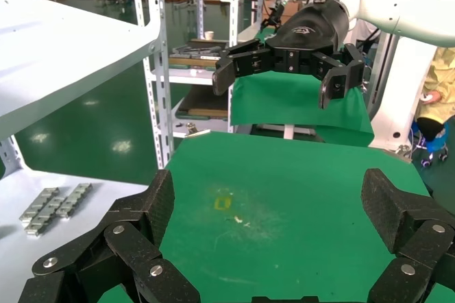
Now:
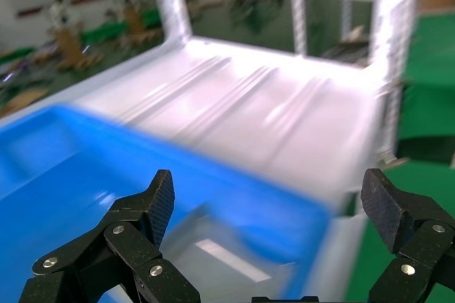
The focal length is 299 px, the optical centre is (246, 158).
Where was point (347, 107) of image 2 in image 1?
hidden
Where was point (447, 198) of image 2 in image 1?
[230, 157]
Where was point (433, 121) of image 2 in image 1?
[258, 112]
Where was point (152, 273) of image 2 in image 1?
on the gripper
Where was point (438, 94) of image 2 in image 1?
[259, 87]
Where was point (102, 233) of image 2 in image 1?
on the gripper
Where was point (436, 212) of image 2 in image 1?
on the gripper
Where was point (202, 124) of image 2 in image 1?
out of view
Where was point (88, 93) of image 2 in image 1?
out of view
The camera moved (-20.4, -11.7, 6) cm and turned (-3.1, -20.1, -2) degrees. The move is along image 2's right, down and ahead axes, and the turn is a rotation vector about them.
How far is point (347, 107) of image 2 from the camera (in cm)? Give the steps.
In image 1: hidden, so can't triangulate
Depth by eye ≈ 55.8 cm
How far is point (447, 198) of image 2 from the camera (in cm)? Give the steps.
In image 1: (230, 157)
Lens distortion: small
Without the rotation = (230, 157) rotated by (3.1, 20.1, 2) degrees = (338, 142)
Parallax in x = 338 − 447 = -109 px
Pixels from centre = 338 − 246 = 92 px
Depth = (focal length × move right − pixels from centre × move ahead) ÷ parallax = (299 × (-20.4) − 92 × 6) ÷ (-109) = (-6099.6 − 552) ÷ (-109) = -6651.6 ÷ (-109) = 61.0 cm
